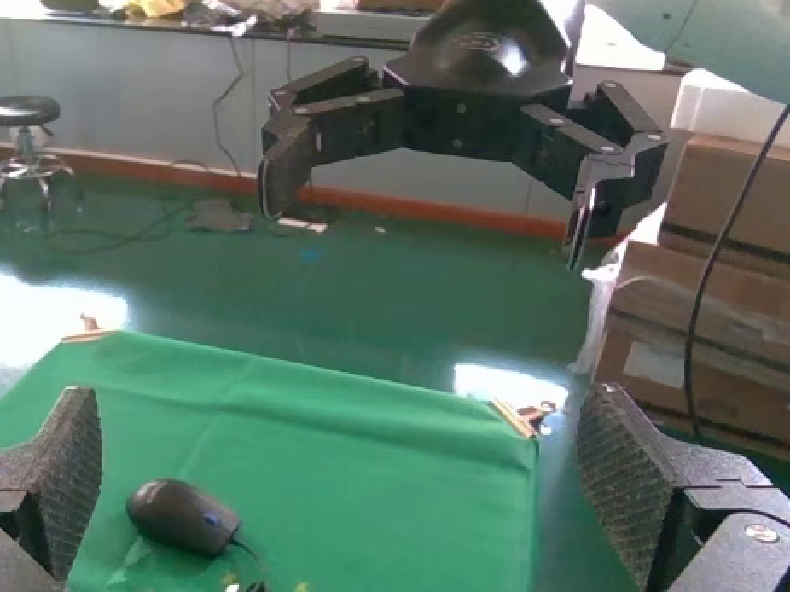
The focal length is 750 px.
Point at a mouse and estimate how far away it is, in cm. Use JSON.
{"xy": [181, 516], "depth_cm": 66.7}
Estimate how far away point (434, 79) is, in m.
0.321
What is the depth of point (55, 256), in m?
3.375
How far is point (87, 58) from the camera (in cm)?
386.2
